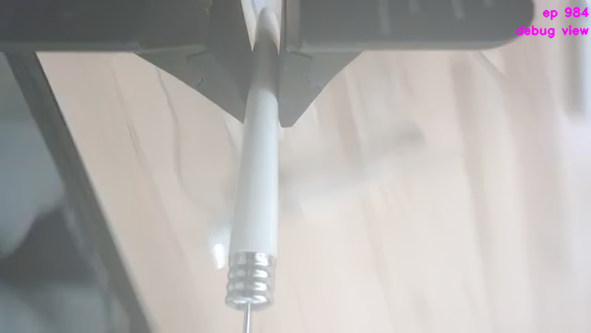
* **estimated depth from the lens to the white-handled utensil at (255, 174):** 0.07 m
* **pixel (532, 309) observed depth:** 0.30 m
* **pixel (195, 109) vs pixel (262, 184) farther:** pixel (195, 109)
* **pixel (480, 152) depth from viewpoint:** 0.26 m
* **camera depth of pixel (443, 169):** 0.26 m
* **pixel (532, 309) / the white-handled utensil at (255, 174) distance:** 0.37 m
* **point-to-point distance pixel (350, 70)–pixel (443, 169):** 0.12 m
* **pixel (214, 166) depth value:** 0.25 m
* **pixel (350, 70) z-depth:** 0.24 m
